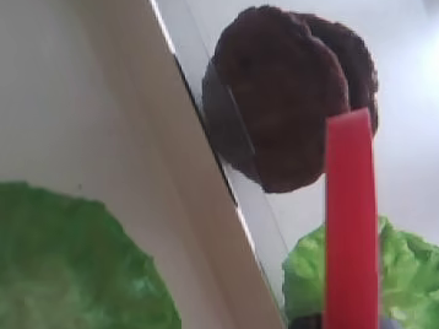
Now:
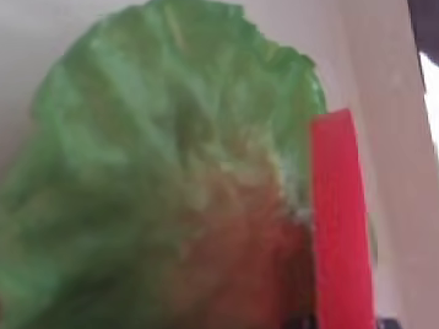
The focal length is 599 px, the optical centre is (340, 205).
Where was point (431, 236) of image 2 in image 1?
[261, 312]
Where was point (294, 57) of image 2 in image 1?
[84, 203]
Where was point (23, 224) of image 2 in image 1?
out of view
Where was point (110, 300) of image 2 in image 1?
out of view
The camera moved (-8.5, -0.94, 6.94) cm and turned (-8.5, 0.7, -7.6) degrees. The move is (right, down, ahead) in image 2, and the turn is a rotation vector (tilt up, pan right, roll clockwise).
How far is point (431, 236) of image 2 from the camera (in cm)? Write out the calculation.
Match in image 1: (261, 312)
Lens distortion: small
With the camera's turn undone = (261, 312) rotated by (8.5, -0.7, 7.6) degrees = (247, 211)
Disparity in x = 247 - 431 = -184 px
Pixels from centre = 247 - 340 = -93 px
Depth = (focal length × move right - pixels from centre × move ahead) / disparity = (599 × (-8.5) - (-93) × 6.94) / (-184) = (-5091.5 - (-645.42)) / (-184) = -4446.08 / (-184) = 24.2 cm
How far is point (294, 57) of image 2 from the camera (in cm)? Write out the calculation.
Match in image 1: (84, 203)
Lens distortion: small
With the camera's turn undone = (84, 203) rotated by (8.5, -0.7, 7.6) degrees = (80, 78)
Disparity in x = 80 - 294 = -214 px
Pixels from centre = 80 - 340 = -260 px
Depth = (focal length × move right - pixels from centre × move ahead) / disparity = (599 × (-8.5) - (-260) × 6.94) / (-214) = (-5091.5 - (-1804.4)) / (-214) = -3287.1 / (-214) = 15.4 cm
